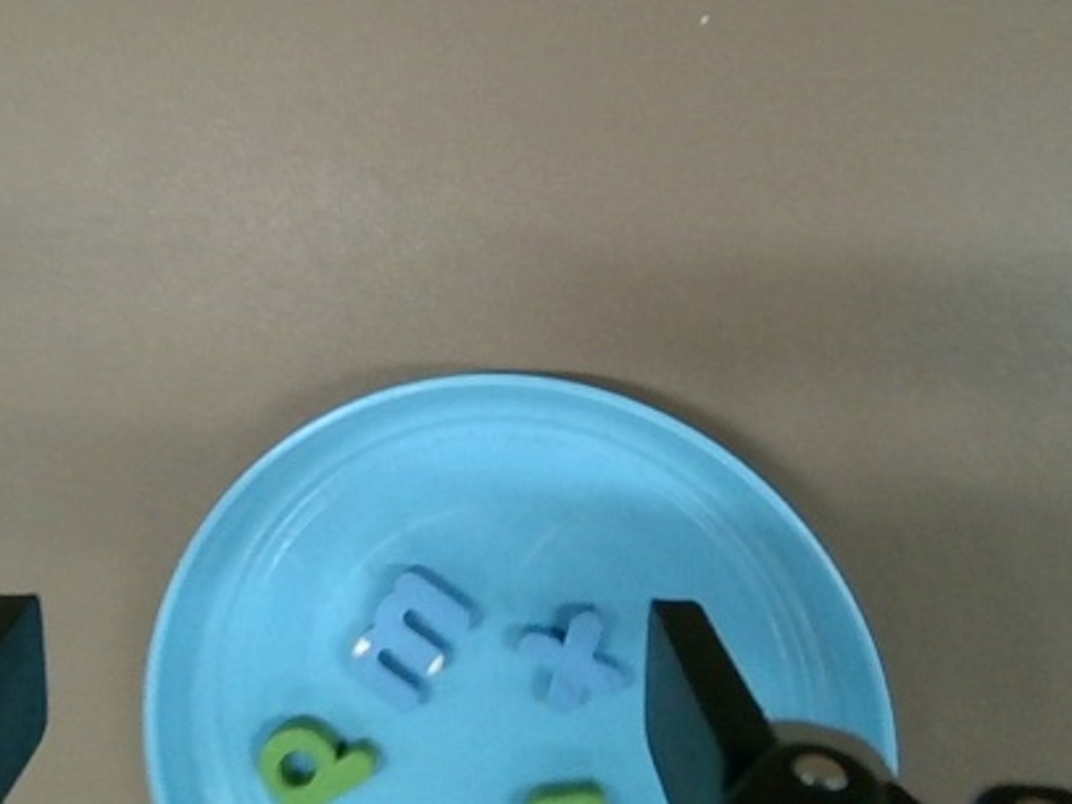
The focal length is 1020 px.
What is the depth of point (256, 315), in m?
0.308
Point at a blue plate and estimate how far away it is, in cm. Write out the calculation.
Pixel: (380, 594)
Endpoints: (156, 632), (867, 632)
Size in the image = 867 - 156 = 711 px
Physical size ≈ 18.8 cm
Depth = focal length × physical size / size in the image = 1020 × 18.8 / 711 = 27.0 cm
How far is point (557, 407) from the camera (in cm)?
27.4
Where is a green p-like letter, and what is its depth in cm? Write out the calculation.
Pixel: (309, 765)
Endpoints: (294, 721), (339, 798)
Size in the image = √((339 - 294)² + (798 - 721)²) = 89 px
Physical size ≈ 2.6 cm
Depth = focal length × physical size / size in the image = 1020 × 2.6 / 89 = 29.8 cm
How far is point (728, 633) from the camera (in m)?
0.280
